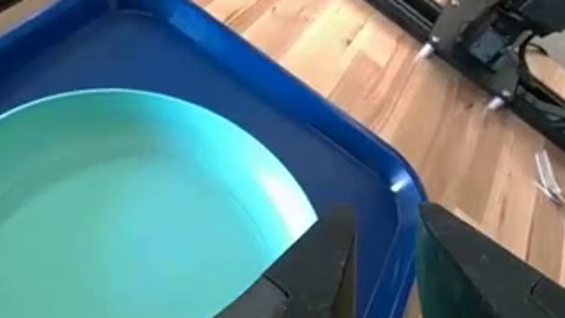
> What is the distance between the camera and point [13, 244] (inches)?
It's roughly 14.1 inches from the lens.
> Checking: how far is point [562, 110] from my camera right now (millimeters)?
I'd estimate 685 millimeters.
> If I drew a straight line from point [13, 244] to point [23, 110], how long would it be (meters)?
Estimated: 0.083 meters.
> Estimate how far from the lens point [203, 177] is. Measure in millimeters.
Roughly 441 millimeters from the viewpoint.
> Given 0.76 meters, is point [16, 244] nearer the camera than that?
yes
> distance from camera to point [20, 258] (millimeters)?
Point [20, 258] sits about 357 millimeters away.
